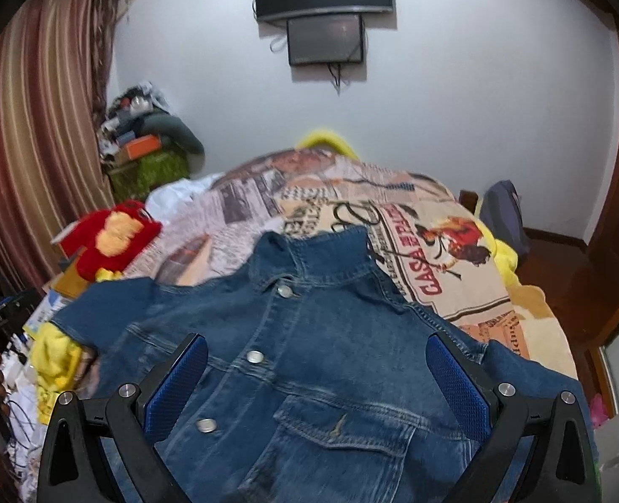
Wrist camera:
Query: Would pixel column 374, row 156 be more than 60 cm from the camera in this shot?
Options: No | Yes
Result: Yes
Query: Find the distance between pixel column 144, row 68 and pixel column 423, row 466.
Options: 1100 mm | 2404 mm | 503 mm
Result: 2404 mm
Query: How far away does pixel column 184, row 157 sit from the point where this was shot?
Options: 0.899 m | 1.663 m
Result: 1.663 m
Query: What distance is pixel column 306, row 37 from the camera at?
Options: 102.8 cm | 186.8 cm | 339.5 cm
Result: 102.8 cm
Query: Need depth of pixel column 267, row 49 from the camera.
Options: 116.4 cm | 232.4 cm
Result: 116.4 cm
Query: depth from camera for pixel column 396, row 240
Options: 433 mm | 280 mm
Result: 433 mm
